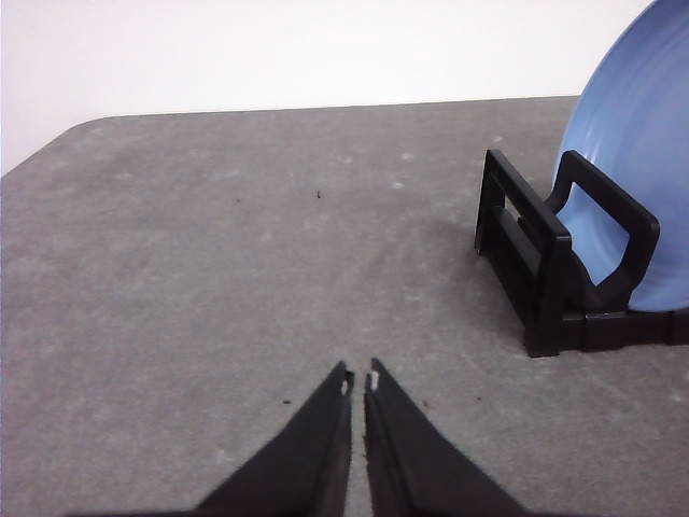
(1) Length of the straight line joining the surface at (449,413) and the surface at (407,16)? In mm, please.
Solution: 550 millimeters
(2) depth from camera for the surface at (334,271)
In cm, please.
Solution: 35.9 centimeters
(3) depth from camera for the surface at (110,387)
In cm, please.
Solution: 27.4 centimeters
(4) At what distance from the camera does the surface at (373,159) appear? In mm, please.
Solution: 531 millimeters
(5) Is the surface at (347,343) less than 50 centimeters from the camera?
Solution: Yes
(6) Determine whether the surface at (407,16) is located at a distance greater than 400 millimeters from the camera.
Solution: Yes
